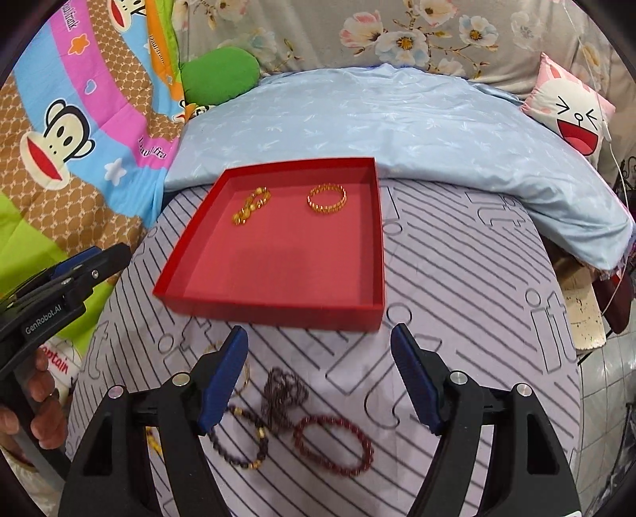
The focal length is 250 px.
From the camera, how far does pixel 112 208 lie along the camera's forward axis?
367 mm

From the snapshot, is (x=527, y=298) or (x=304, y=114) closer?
(x=527, y=298)

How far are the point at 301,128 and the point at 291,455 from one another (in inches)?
21.08

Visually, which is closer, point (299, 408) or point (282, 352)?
point (299, 408)

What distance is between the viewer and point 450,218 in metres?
0.303

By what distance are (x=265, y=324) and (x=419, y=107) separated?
620 mm

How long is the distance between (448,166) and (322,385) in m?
0.357

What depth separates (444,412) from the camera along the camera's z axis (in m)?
0.061

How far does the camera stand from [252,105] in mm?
629

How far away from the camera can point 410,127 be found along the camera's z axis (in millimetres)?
418

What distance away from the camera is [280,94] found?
0.665 metres

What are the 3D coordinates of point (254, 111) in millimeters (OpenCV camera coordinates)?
(-183, -445, 584)

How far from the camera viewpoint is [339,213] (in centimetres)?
33.3

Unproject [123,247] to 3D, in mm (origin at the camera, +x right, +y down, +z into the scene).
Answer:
(-142, -14, 136)

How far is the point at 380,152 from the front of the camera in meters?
0.361

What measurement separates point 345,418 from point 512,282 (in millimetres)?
242

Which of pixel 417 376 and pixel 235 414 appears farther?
pixel 235 414
